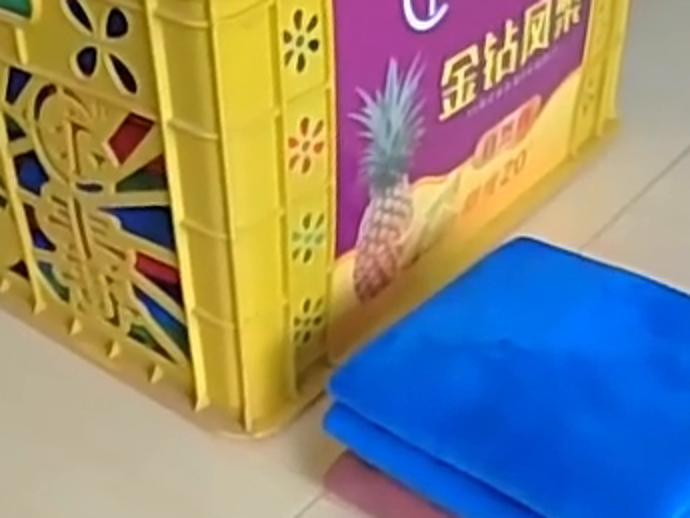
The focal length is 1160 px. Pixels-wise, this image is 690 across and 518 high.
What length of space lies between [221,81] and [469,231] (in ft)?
1.092

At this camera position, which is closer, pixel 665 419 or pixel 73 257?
pixel 665 419

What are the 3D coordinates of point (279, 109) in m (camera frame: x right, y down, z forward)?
(-0.033, -0.075, 0.578)

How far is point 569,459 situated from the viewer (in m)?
0.540

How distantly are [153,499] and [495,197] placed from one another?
33.5 centimetres

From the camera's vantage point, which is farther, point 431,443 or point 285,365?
point 285,365

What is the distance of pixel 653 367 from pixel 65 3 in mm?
349

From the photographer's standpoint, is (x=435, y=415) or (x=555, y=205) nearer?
(x=435, y=415)

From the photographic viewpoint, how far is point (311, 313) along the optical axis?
0.680 meters

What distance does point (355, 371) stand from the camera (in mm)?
594

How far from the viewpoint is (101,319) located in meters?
0.726

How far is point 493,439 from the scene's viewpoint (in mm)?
554

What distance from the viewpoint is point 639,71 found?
1.067m

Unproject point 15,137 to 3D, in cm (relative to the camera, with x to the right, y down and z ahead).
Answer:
(-19.9, -7.3, 67.8)

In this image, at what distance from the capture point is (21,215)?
721 mm

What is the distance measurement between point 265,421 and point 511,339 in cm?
15.7

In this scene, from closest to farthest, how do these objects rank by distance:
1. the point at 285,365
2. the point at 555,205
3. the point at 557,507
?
the point at 557,507
the point at 285,365
the point at 555,205

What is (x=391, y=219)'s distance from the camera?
2.339 ft

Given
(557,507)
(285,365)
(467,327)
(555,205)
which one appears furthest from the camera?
(555,205)

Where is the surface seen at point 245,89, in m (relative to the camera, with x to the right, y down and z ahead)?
(-0.048, -0.082, 0.553)

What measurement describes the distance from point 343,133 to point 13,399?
0.918 feet

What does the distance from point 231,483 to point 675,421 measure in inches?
9.44

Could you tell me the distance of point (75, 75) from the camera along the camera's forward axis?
0.609m
